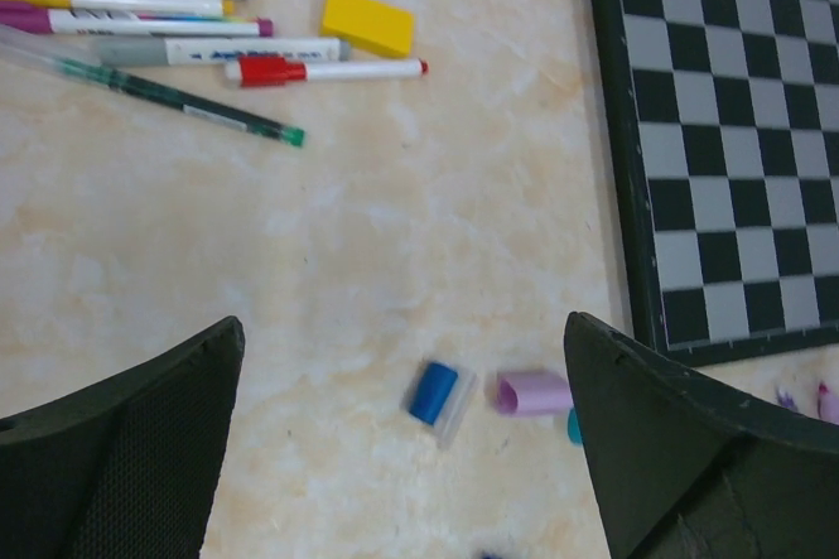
**Question:** Is the yellow block at pixel (x=370, y=23) more than 1 cm in width? Return JSON.
**Answer:** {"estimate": true}

**Question:** The yellow block at pixel (x=370, y=23) length in cm? No need to be exact. Return JSON.
**Answer:** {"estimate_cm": 5}

**Question:** Tell me how far into the scene the yellow block at pixel (x=370, y=23) sits, measured from the camera. (Unit: cm) No need to be exact. Return JSON.
**Answer:** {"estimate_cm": 30}

